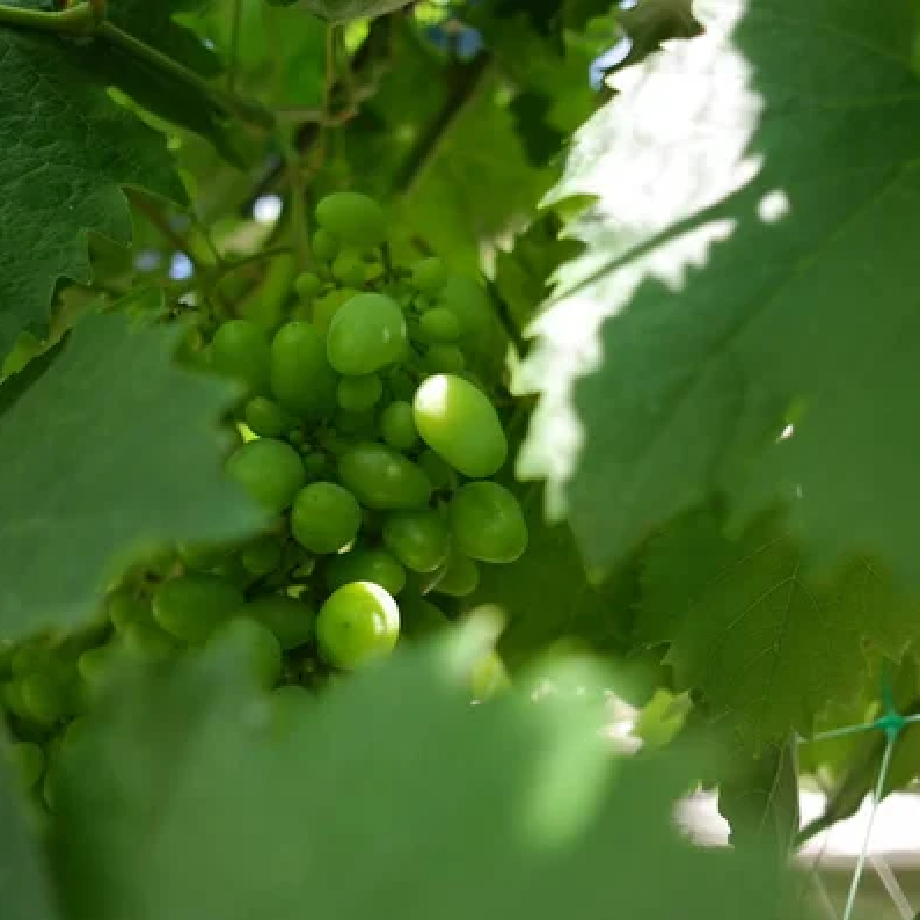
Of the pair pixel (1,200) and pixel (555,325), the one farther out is pixel (1,200).
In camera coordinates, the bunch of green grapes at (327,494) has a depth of 14.9 inches.
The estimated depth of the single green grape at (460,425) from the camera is 15.0 inches.
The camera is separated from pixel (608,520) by 13.2 inches.
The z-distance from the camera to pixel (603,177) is 14.2 inches.
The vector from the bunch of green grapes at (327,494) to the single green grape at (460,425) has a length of 1.2 inches.
